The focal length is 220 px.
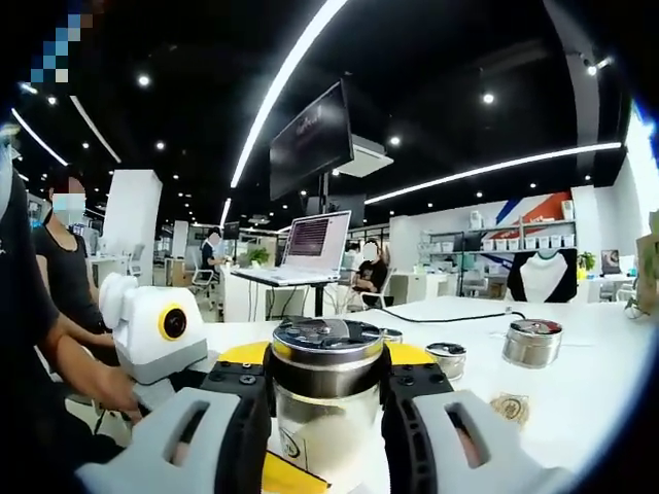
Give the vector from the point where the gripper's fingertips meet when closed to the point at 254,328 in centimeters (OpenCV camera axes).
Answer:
(-18.4, 13.8, 34.3)

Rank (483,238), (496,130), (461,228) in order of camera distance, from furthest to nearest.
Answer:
(461,228) → (483,238) → (496,130)

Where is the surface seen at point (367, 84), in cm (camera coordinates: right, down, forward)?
(47.1, -194.1, 204.2)

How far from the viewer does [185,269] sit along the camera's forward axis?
4056 millimetres

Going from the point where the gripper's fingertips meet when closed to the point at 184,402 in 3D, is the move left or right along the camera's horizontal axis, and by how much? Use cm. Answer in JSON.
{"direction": "left", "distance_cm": 5.5}

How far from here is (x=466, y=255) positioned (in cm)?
320.3

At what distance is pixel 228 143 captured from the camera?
3.263 meters

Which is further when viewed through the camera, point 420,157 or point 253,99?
point 420,157

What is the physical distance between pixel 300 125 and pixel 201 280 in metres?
3.123

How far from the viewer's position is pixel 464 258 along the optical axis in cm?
320.8

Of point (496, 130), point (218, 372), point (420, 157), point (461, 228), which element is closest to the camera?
point (218, 372)

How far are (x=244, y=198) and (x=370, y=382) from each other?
234.36 inches

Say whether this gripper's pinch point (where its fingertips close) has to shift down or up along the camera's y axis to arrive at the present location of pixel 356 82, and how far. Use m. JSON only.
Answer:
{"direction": "up", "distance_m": 2.005}

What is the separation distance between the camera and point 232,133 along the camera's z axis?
2985 mm

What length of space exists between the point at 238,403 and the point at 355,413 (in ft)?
0.191

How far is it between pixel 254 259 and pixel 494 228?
4.915m

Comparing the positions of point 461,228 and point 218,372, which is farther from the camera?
point 461,228

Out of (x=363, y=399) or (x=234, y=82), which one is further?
(x=234, y=82)

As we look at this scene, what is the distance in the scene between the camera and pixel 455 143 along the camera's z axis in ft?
9.366

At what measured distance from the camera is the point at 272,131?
3079 millimetres

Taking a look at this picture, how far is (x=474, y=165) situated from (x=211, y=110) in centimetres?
464.5

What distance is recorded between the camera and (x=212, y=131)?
112.31 inches

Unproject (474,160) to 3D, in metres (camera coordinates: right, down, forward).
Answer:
(2.739, -1.632, 3.158)

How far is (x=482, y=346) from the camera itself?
1.097 ft

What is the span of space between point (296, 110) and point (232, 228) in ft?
8.553

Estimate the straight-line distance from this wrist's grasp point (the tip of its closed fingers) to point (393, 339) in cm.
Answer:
11.7

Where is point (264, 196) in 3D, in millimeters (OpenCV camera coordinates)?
(-1625, -1310, 5310)
